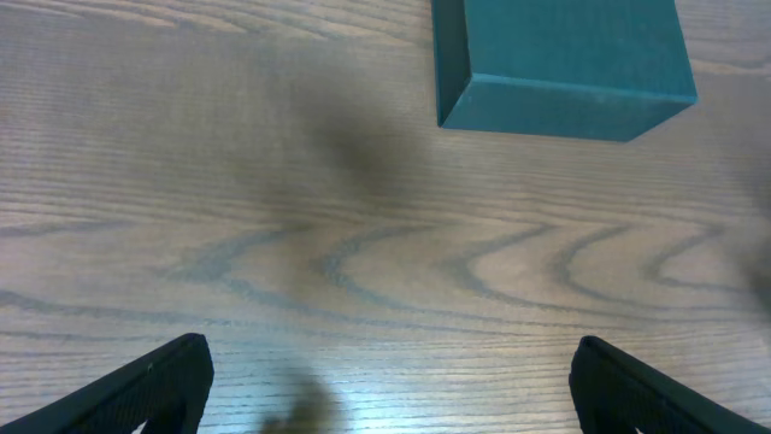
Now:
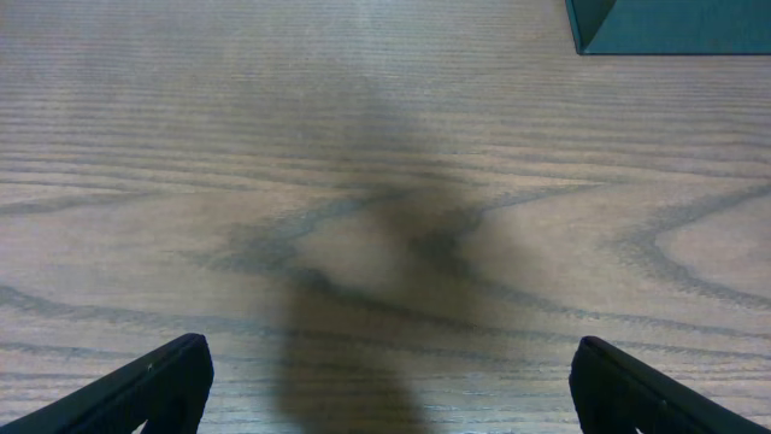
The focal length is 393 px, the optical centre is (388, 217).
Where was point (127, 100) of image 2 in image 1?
[92, 144]
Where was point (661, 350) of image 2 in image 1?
[458, 331]
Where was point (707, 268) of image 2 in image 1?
[494, 281]
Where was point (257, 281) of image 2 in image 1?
[202, 288]
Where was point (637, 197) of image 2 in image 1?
[460, 234]
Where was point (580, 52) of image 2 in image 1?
[439, 125]
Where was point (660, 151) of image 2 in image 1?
[480, 202]
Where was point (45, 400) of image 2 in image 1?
[51, 371]
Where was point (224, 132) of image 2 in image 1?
[175, 175]
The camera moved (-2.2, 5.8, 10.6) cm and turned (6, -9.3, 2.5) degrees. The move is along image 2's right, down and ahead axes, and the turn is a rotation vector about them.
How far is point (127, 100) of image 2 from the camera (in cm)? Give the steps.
In image 1: (92, 144)
Lens distortion: small
With the camera's turn undone = (92, 144) rotated by (-6, 9.3, -2.5) degrees = (183, 201)
Disparity in y = 201 − 100 = 101 px
Pixels from centre = 201 − 217 = -16 px
Depth = (focal length × move down − pixels from centre × move ahead) ÷ disparity = (393 × 5.8 − (-16) × 10.6) ÷ 101 = (2279.4 − (-169.6)) ÷ 101 = 2449 ÷ 101 = 24.2 cm
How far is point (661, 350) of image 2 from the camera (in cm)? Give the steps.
In image 1: (458, 331)
Lens distortion: small
With the camera's turn undone = (458, 331) rotated by (-6, 9.3, -2.5) degrees = (537, 379)
Disparity in x = 537 − 661 = -124 px
Pixels from centre = 537 − 388 = 149 px
Depth = (focal length × move right − pixels from centre × move ahead) ÷ disparity = (393 × (-2.2) − 149 × 10.6) ÷ (-124) = (-864.6 − 1579.4) ÷ (-124) = -2444 ÷ (-124) = 19.7 cm
